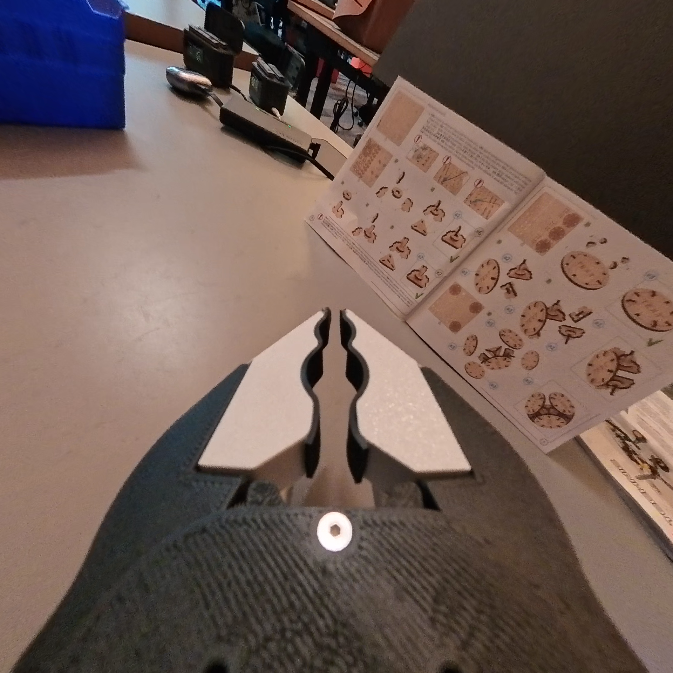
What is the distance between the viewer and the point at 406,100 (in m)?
0.282

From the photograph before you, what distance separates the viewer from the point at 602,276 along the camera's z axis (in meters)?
0.227

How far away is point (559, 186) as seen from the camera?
230 millimetres

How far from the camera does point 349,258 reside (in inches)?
12.94

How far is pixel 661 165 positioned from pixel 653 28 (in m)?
0.101

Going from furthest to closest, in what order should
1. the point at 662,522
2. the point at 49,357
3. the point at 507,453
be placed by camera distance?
the point at 662,522 → the point at 49,357 → the point at 507,453

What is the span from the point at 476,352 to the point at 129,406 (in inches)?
11.07

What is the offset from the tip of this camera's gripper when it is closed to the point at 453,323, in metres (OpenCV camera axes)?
(0.116, 0.001, 0.129)

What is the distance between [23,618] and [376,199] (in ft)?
1.193

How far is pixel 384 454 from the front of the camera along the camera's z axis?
6.7 centimetres

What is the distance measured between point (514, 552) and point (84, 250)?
0.934 feet

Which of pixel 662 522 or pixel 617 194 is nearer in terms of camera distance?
pixel 617 194

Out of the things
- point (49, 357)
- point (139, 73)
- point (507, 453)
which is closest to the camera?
point (507, 453)

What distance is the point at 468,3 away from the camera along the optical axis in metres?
0.262

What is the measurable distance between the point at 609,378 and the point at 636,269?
0.291ft

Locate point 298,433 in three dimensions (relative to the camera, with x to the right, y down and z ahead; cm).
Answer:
(-1.0, 2.5, 7.2)

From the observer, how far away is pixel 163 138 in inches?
13.20

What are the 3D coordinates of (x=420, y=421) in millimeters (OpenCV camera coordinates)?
(22, 23, 75)

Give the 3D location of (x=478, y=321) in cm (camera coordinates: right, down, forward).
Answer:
(13.6, -1.4, 27.1)

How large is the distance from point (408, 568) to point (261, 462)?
3.5 centimetres

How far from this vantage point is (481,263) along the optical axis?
264 mm

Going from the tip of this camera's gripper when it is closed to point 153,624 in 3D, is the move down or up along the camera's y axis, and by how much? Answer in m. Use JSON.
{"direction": "down", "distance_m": 0.055}

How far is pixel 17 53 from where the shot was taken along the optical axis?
0.223m

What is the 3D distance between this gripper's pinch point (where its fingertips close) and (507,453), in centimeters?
10.3

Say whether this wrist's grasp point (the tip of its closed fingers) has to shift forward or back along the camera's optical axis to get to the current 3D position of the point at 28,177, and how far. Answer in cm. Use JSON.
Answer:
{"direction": "forward", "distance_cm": 7.3}

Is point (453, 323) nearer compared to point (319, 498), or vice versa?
point (319, 498)

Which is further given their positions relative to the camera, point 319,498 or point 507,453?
point 319,498
